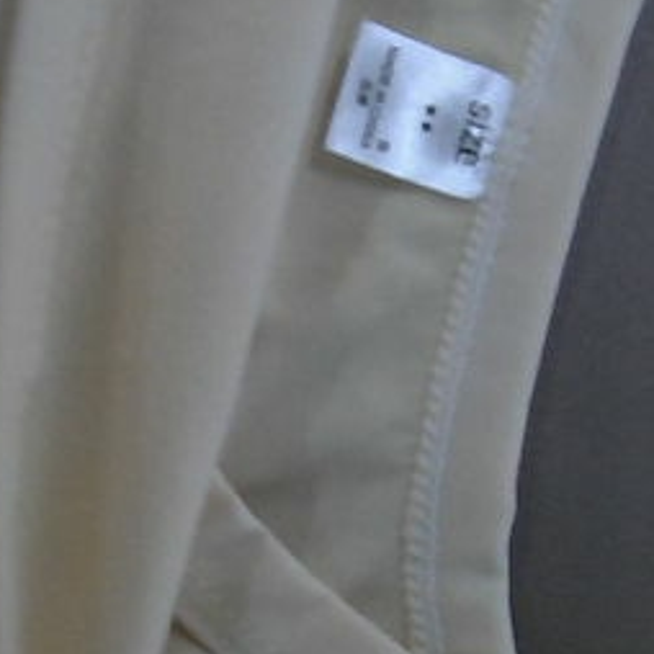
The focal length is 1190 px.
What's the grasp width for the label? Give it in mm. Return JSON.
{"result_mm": 25}
